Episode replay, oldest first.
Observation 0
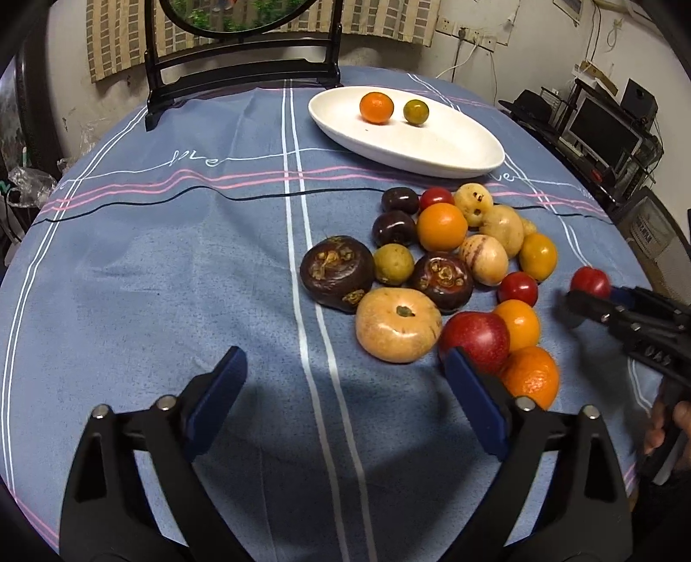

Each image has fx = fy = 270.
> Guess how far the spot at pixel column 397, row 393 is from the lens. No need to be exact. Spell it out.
Thirteen centimetres
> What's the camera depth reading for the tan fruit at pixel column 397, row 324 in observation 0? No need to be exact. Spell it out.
Thirteen centimetres
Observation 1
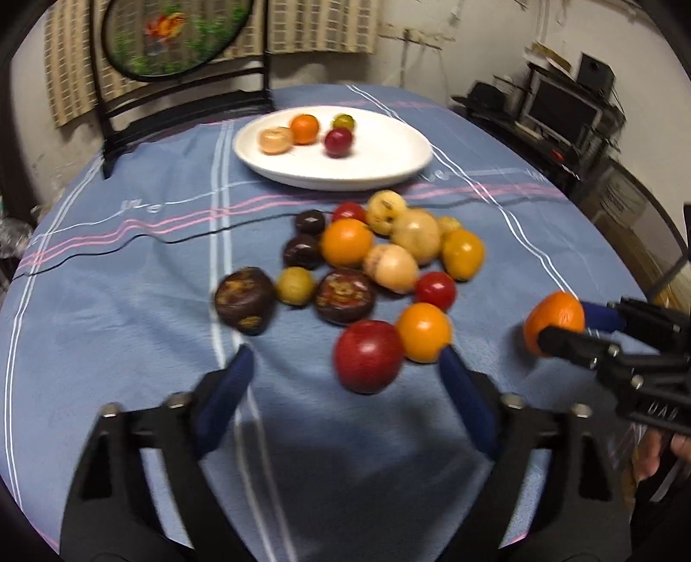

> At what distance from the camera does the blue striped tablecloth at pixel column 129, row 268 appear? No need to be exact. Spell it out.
Eighteen centimetres
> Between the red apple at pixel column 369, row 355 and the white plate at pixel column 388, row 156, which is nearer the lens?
The red apple
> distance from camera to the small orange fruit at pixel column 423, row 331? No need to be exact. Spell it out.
Fifteen centimetres
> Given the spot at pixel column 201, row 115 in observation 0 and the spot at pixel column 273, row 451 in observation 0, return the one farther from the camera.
The spot at pixel column 201, row 115 in observation 0
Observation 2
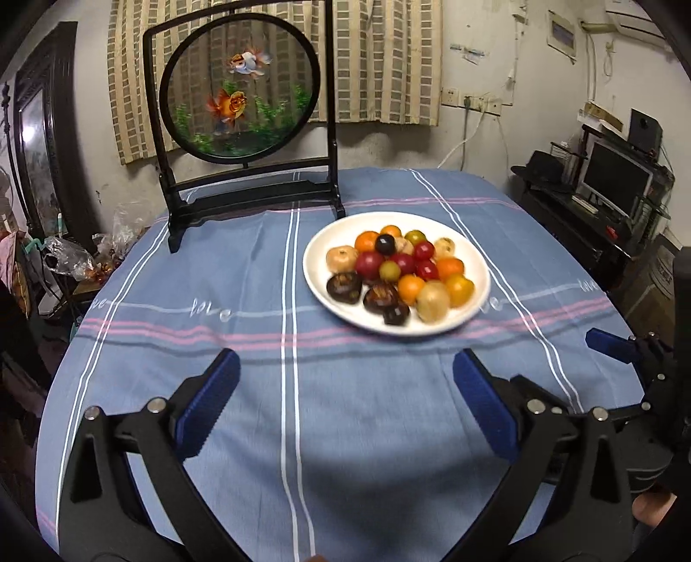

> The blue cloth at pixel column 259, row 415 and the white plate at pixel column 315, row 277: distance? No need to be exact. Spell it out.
Eighteen centimetres
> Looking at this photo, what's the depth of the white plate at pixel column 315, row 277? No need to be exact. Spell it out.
Thirty-four centimetres
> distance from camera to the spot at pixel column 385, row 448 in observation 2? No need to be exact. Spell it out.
Twenty centimetres
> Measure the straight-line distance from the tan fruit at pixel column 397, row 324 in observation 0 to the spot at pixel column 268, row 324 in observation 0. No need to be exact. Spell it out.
Seven centimetres
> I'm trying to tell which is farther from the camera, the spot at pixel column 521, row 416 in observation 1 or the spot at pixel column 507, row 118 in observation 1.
The spot at pixel column 507, row 118 in observation 1
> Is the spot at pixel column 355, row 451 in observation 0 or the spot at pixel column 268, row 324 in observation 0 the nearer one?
The spot at pixel column 355, row 451 in observation 0
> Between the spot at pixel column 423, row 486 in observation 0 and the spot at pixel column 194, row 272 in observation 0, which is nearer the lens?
The spot at pixel column 423, row 486 in observation 0
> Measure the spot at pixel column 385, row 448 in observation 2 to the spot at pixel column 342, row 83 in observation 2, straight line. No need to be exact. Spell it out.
One hundred six centimetres
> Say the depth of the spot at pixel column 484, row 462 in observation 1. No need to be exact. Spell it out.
Eleven centimetres
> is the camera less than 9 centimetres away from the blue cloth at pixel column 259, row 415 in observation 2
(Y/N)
N
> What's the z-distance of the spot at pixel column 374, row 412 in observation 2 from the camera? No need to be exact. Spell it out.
Twenty-three centimetres
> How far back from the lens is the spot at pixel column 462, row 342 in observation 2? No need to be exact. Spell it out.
Twenty-eight centimetres
